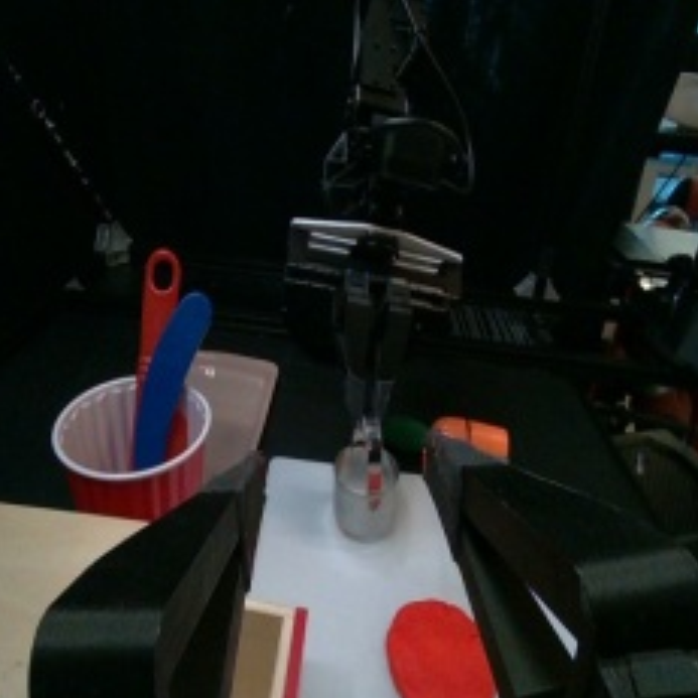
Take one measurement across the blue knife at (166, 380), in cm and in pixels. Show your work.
Real span ~ 2.6 cm
Edge pixels: (146, 373), (183, 386)
Apparent span = sqrt((183 - 146)**2 + (386 - 373)**2) = 39 px
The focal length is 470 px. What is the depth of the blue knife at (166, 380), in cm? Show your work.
Distance = focal length * real span / apparent span = 470 * 2.6 / 39 = 31.3 cm
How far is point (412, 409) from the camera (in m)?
0.60
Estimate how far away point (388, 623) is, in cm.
35.6
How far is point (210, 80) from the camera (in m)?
0.76
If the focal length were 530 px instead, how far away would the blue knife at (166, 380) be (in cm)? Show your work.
Distance = focal length * real span / apparent span = 530 * 2.6 / 39 = 35.3 cm
